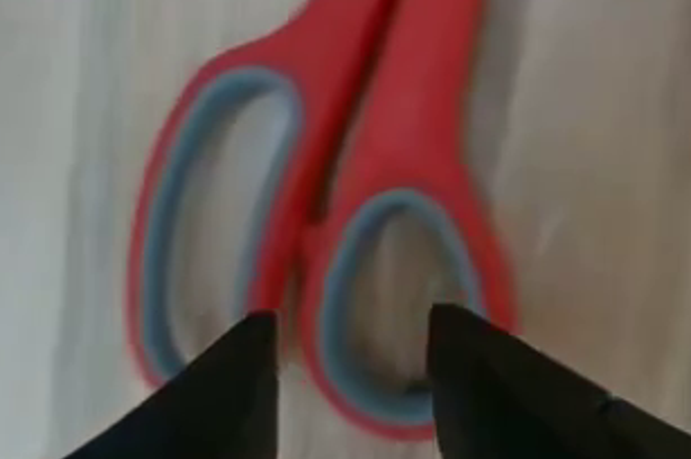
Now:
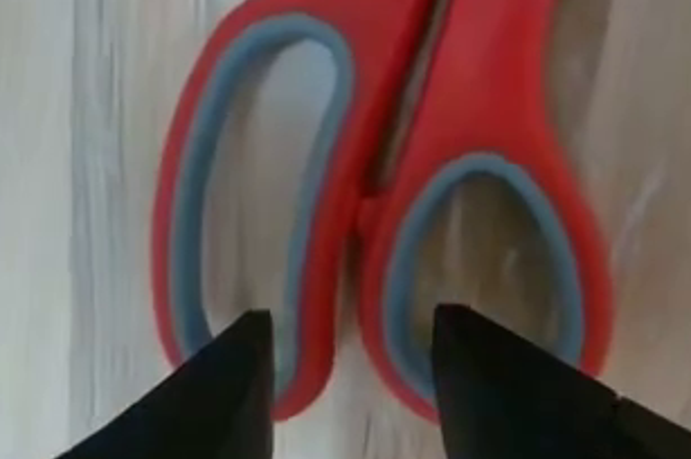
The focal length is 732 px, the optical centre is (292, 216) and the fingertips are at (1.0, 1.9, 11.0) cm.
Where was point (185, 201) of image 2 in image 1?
[158, 225]
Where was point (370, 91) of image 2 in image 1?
[315, 130]
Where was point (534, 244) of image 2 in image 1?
[450, 272]
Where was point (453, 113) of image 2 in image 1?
[382, 151]
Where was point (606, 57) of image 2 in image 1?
[512, 115]
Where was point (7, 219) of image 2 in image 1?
[12, 235]
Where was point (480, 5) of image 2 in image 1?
[404, 65]
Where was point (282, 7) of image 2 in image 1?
[248, 60]
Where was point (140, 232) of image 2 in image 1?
[120, 252]
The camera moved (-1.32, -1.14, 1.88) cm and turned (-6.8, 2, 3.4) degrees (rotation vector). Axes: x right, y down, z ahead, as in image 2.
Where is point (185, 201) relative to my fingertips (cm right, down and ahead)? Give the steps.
Same point in image 1: (158, 225)
Lens distortion: small
Corrected for the turn = (158, 225) rotated by (6.8, -2, -3.4) degrees = (129, 146)
Shift in x = 129 − 185 = -56 px
Pixels from centre = 129 − 292 = -163 px
Depth = (focal length × move right − pixels from centre × move ahead) ÷ shift = (732 × (-1.32) − (-163) × 1.88) ÷ (-56) = (-966.24 − (-306.44)) ÷ (-56) = -659.8 ÷ (-56) = 11.8 cm
Right of the camera = (x − centre x) × depth ÷ focal length = (185 − 292) × 11.8 ÷ 732 = -1.7 cm
Down from the camera = (y − centre y) × depth ÷ focal length = (201 − 216) × 11.8 ÷ 732 = -0.2 cm
From the fingertips = (right, down, depth) − fingertips = (-1.7, -0.2, 11.8) − (1.0, 1.9, 11.0) = (-2.7, -2.1, 0.8) cm
Between the fingers? no
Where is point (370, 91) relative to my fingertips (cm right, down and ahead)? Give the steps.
Same point in image 1: (315, 130)
Lens distortion: small
Corrected for the turn = (315, 130) rotated by (6.8, -2, -3.4) degrees = (282, 40)
Shift in x = 282 − 370 = -88 px
Pixels from centre = 282 − 292 = -10 px
Depth = (focal length × move right − pixels from centre × move ahead) ÷ shift = (732 × (-1.32) − (-10) × 1.88) ÷ (-88) = (-966.24 − (-18.8)) ÷ (-88) = -947.44 ÷ (-88) = 10.8 cm
Right of the camera = (x − centre x) × depth ÷ focal length = (370 − 292) × 10.8 ÷ 732 = 1.2 cm
Down from the camera = (y − centre y) × depth ÷ focal length = (91 − 216) × 10.8 ÷ 732 = -1.8 cm
From the fingertips = (right, down, depth) − fingertips = (1.2, -1.8, 10.8) − (1.0, 1.9, 11.0) = (0.2, -3.7, -0.2) cm
Between the fingers? no
